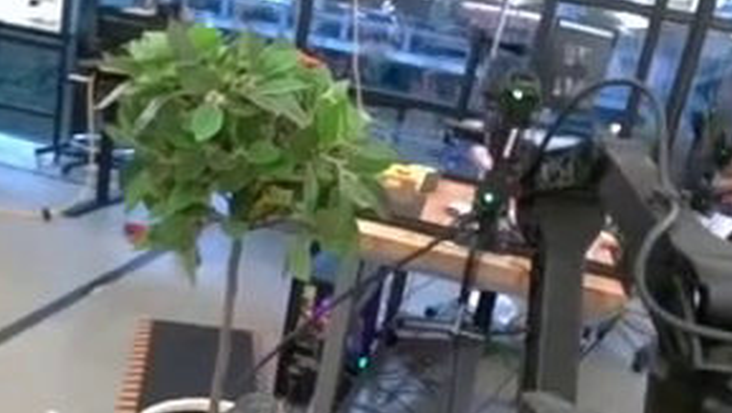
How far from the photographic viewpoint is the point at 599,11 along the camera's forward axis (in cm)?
473.0

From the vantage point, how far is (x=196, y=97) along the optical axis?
22.45 inches

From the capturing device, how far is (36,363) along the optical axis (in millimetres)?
3005

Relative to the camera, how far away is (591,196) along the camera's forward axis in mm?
719

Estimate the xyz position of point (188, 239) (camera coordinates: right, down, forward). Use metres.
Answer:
(-0.140, 0.027, 0.641)

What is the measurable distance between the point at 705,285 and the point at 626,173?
0.142 m

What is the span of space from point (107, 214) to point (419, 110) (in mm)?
2049

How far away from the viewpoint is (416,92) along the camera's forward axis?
4916 millimetres

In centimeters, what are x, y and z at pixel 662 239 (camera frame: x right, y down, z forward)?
(21.0, 2.5, 59.3)

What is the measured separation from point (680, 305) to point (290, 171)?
28.3cm

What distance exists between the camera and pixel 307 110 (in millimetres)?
588

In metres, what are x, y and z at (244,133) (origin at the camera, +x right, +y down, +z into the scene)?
(-0.085, -0.050, 0.573)

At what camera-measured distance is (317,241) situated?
2.234 feet

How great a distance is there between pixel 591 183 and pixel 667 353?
0.213 m

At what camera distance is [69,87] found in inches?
207.76

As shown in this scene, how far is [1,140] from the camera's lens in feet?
17.516
